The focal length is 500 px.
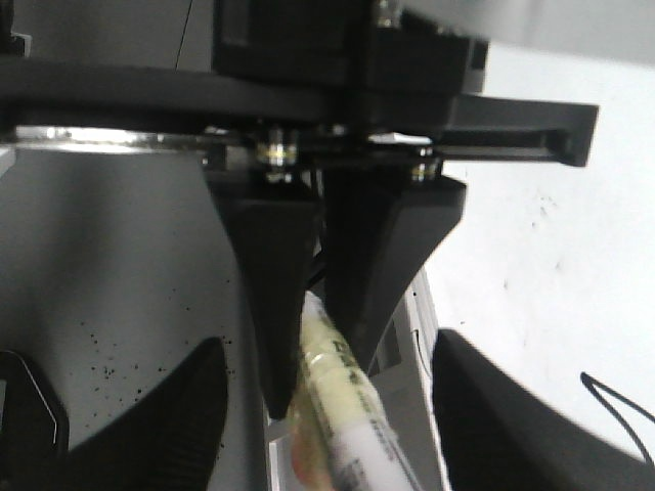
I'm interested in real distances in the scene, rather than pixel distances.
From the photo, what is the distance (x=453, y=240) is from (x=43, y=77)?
0.293 metres

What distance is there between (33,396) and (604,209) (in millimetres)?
945

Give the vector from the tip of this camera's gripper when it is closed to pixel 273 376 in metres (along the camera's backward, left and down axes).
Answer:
(-0.012, 0.016, 0.005)

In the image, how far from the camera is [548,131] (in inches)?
5.35

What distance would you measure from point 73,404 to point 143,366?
14.3cm

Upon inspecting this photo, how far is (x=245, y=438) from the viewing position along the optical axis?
1.082 meters

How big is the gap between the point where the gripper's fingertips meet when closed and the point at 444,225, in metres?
0.044

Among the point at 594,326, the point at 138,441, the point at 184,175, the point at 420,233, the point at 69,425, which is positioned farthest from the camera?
the point at 184,175

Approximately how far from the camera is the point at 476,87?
0.093m

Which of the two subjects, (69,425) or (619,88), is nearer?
(619,88)

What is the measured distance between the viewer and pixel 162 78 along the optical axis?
0.097 metres

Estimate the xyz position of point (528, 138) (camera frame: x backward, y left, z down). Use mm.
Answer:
(-135, -53, -26)

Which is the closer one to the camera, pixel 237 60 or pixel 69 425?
pixel 237 60

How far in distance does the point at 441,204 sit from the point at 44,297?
3.661 ft

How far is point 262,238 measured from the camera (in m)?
0.108

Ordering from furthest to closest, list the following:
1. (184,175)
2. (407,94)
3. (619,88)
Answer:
(184,175), (619,88), (407,94)

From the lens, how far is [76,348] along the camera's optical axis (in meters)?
1.020

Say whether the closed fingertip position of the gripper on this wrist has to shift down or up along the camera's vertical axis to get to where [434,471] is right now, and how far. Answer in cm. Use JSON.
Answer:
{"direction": "down", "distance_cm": 11.3}

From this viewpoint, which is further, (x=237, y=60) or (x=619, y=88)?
(x=619, y=88)

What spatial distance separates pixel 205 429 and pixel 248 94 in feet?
0.211

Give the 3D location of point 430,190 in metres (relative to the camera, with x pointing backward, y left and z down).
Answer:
(-0.117, -0.023, -0.010)

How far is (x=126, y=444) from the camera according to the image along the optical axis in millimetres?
72

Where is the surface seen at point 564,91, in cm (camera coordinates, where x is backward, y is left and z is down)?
(-36.3, -16.7, -10.3)

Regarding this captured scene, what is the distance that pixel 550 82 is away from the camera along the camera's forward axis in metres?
0.370

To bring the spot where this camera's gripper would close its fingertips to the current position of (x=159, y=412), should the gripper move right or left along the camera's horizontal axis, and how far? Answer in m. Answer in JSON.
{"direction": "left", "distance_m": 0.028}

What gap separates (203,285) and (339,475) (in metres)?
1.131

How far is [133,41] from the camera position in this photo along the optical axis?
1040 mm
